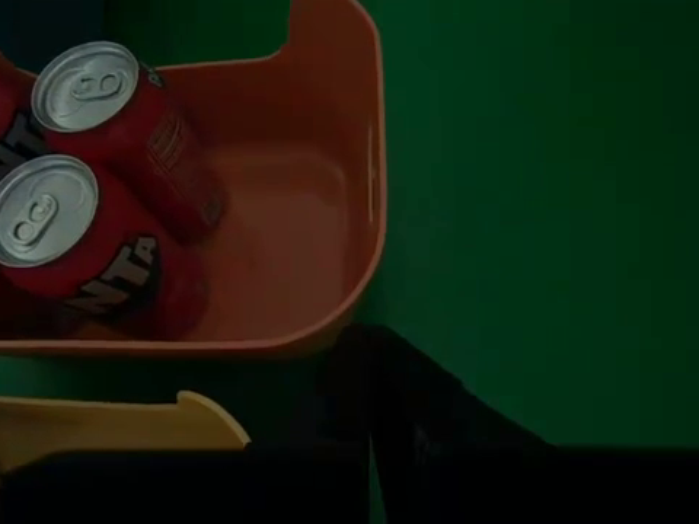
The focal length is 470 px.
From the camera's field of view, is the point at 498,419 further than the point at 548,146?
No

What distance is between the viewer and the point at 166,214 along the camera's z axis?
270 mm

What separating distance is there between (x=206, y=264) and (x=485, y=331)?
0.593 ft

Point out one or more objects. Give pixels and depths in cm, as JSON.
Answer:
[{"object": "red cans", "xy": [37, 219], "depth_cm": 18.9}]

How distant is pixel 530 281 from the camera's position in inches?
11.54

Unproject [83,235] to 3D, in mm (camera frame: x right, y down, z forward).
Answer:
(-109, -11, 185)

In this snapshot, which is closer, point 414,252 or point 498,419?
point 498,419

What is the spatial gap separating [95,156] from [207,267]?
11.0 centimetres

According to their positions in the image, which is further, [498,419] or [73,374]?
[73,374]

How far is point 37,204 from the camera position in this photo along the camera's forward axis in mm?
192

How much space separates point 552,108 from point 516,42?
64 millimetres

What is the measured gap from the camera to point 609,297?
287 millimetres

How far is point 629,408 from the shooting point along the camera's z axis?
26.4 centimetres

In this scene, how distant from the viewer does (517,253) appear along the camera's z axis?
0.301 meters

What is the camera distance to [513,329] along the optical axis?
282mm

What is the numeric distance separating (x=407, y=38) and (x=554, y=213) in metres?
0.178

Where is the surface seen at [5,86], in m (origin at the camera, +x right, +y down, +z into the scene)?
(-0.171, -0.087, 0.221)

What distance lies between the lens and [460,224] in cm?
31.1
